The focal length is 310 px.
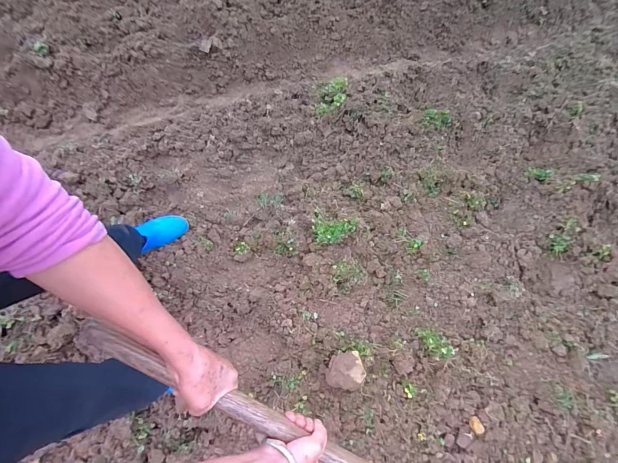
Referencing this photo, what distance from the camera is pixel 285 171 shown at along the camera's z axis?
117.7cm

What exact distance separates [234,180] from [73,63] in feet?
3.193

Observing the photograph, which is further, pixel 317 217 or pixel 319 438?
pixel 317 217

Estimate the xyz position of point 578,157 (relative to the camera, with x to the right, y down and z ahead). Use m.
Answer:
(1.077, -0.294, 1.231)

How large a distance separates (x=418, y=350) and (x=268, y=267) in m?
0.547

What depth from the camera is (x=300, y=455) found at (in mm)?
383

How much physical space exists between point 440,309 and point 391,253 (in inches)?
9.26

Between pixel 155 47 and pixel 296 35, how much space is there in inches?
25.80

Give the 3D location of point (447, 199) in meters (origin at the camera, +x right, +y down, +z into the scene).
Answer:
(0.510, -0.117, 1.137)

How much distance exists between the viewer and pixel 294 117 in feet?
4.050

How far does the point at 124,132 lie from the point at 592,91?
202.8 cm

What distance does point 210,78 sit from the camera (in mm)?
1459

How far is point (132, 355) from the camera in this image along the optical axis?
14.03 inches

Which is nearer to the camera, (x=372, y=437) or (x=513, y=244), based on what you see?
(x=372, y=437)

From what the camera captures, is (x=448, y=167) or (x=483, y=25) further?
(x=483, y=25)

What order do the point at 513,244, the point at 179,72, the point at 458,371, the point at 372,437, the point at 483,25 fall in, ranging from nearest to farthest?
the point at 372,437, the point at 458,371, the point at 513,244, the point at 179,72, the point at 483,25

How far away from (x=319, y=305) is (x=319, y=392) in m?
0.249

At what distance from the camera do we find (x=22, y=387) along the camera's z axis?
47.0cm

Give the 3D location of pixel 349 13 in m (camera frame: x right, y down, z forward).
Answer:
(0.207, -1.110, 1.565)

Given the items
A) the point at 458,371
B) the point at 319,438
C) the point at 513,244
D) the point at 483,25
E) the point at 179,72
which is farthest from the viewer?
the point at 483,25

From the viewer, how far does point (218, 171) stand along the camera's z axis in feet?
3.858

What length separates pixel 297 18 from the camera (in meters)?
1.500

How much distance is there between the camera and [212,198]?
115.4 centimetres
